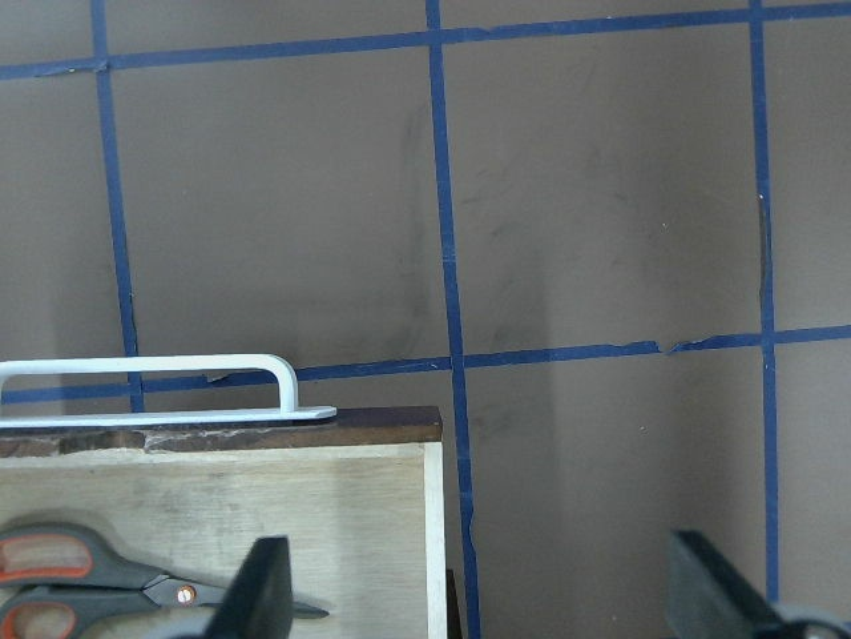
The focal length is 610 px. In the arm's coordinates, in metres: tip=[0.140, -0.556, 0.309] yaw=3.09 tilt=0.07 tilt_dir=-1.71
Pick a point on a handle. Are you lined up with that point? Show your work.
Handle: pixel (45, 553)
Spot straight below the gripper: (443, 385)
Error right in the picture ≈ -0.228 m
Error up in the picture ≈ -0.073 m
Picture right, in the arm's axes = (cos(yaw), sin(yaw)) = (cos(3.09), sin(3.09)) = (-0.999, 0.052)
Picture up, in the arm's axes = (-sin(yaw), cos(yaw)) = (-0.052, -0.999)
Move = error right × picture right + error up × picture up = -0.228 × (-0.999, 0.052) + (-0.073) × (-0.052, -0.999) = (0.232, 0.061) m
New position = tip + move = (0.140, -0.556) + (0.232, 0.061) = (0.372, -0.495) m
Distance to move = √(0.232² + 0.061²) = 0.240 m
Lined up (within 0.02 m)? 0.240 ≥ 0.02, so no
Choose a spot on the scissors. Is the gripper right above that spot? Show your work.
Scissors: pixel (77, 582)
Spot straight below the gripper: (443, 385)
Error right in the picture ≈ -0.212 m
Error up in the picture ≈ -0.090 m
Picture right, in the arm's axes = (cos(yaw), sin(yaw)) = (cos(3.09), sin(3.09)) = (-0.999, 0.052)
Picture up, in the arm's axes = (-sin(yaw), cos(yaw)) = (-0.052, -0.999)
Move = error right × picture right + error up × picture up = -0.212 × (-0.999, 0.052) + (-0.090) × (-0.052, -0.999) = (0.216, 0.079) m
New position = tip + move = (0.140, -0.556) + (0.216, 0.079) = (0.356, -0.477) m
Distance to move = √(0.216² + 0.079²) = 0.230 m
Lined up (within 0.02 m)? 0.230 ≥ 0.02, so no
